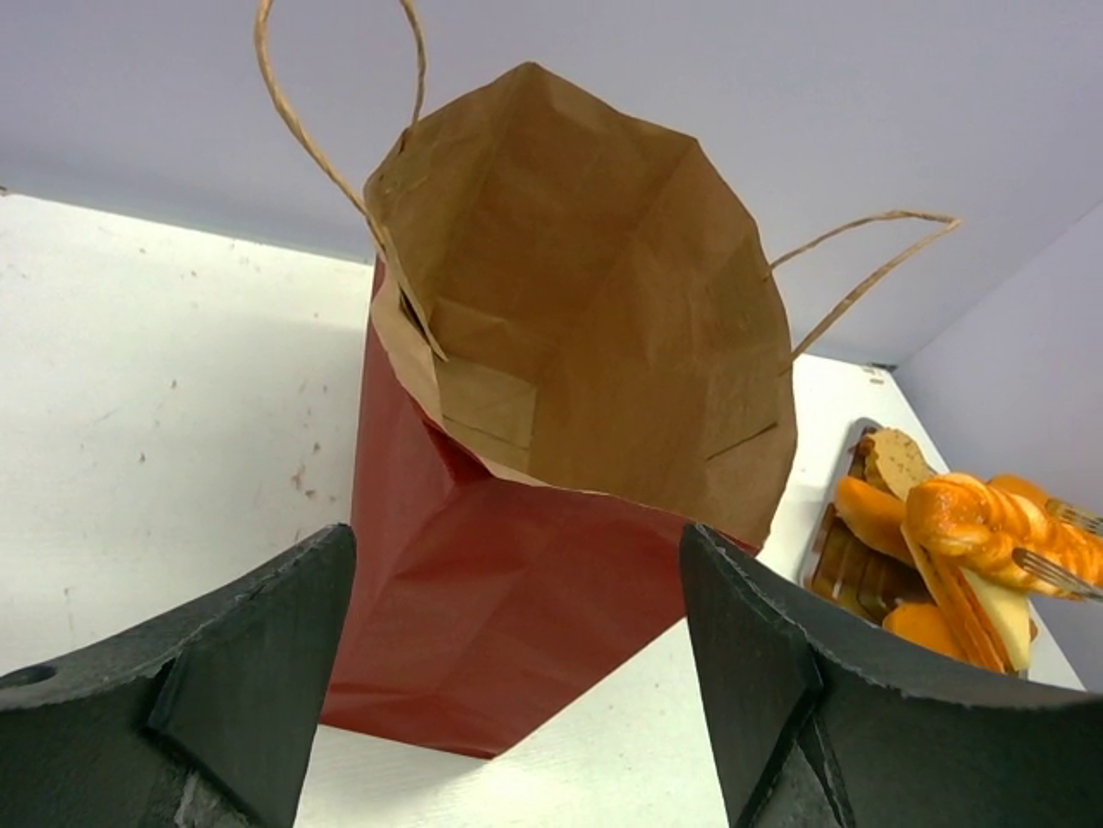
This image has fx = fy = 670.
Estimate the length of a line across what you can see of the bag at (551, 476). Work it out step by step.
True span ≈ 33.7 cm
Endpoints: (512, 71), (573, 700)
Apparent span = √((573 - 512)² + (700 - 71)²) = 632 px
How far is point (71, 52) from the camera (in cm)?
45.0
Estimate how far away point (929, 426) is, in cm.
95.3
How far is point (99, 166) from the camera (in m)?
0.515
